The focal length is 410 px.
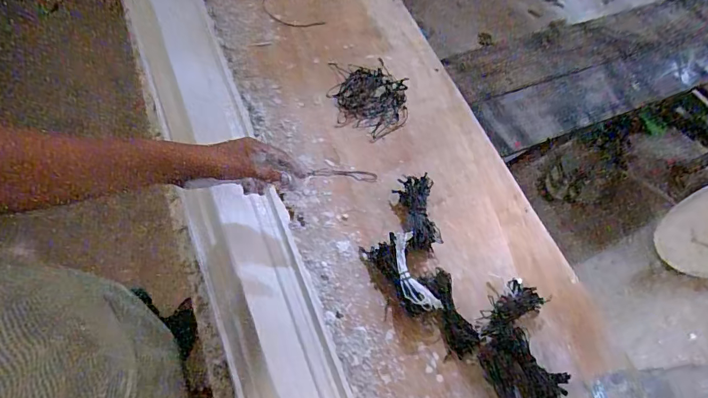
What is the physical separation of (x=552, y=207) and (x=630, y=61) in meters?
0.62

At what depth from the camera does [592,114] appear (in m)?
1.27

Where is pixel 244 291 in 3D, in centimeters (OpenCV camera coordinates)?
(-15.6, 13.2, 58.2)

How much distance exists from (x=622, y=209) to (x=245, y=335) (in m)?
1.72

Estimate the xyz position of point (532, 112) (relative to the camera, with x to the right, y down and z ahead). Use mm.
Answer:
(526, -254, 1198)

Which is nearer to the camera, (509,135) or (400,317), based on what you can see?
(400,317)

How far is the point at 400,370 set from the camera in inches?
23.78

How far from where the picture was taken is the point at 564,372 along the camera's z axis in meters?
0.61

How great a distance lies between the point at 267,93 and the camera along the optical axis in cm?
82.6

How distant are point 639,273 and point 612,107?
0.69 metres

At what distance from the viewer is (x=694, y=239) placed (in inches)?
58.54

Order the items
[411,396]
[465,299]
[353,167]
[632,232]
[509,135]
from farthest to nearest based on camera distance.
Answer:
[632,232] → [509,135] → [353,167] → [465,299] → [411,396]

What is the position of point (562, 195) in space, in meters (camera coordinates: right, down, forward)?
(0.896, -0.015, 1.747)

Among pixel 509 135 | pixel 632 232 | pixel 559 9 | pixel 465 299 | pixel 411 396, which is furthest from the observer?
pixel 559 9

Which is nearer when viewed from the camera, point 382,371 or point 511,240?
point 382,371

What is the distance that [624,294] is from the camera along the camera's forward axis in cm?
152.7

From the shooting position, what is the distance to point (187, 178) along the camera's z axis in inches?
19.45

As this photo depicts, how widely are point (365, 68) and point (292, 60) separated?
0.518 feet

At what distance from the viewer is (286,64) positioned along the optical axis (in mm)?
866

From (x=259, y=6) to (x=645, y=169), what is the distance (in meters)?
1.67

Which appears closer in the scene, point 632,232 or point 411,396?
point 411,396

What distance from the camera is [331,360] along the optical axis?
0.56 metres

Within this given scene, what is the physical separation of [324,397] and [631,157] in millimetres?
1768
